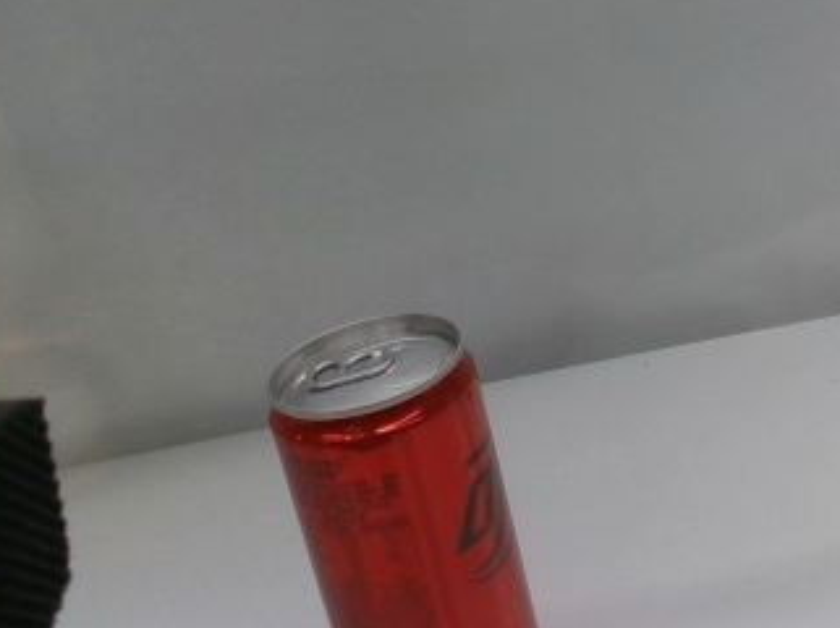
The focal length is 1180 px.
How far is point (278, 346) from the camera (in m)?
0.63
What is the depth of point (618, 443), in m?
0.54
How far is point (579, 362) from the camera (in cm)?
64.4
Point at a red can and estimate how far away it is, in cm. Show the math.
Location: (380, 412)
Opposite edges: (296, 510), (495, 464)
Size in pixels = √((495 - 296)² + (510 - 464)²) = 204 px
Real size ≈ 5.3 cm
Distance = focal length · real size / size in pixels = 1180 · 5.3 / 204 = 30.7 cm
